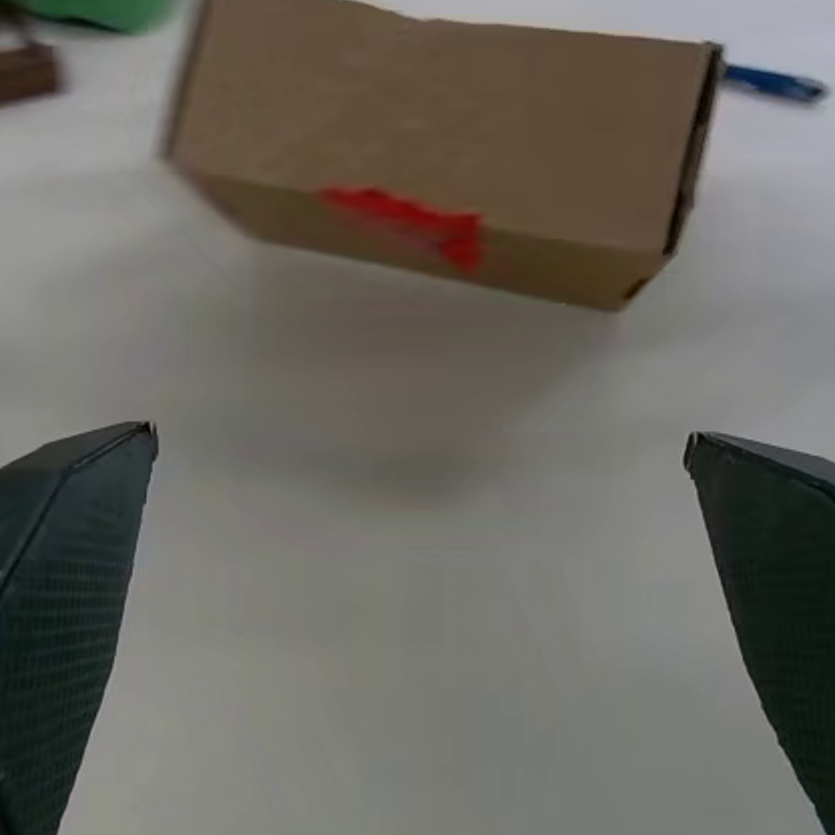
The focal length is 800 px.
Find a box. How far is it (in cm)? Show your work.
Location: (504, 157)
Edge pixels: (176, 102), (695, 182)
Apparent span = sqrt((695 - 176)^2 + (182 - 102)^2) = 525 px
Real span ≈ 14.4 cm
Distance from the camera = focal length * real span / apparent span = 800 * 14.4 / 525 = 21.9 cm
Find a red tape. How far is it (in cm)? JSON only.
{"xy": [450, 233], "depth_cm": 22.6}
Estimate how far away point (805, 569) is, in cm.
7.6
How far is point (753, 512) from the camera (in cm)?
8.7
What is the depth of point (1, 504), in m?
0.07
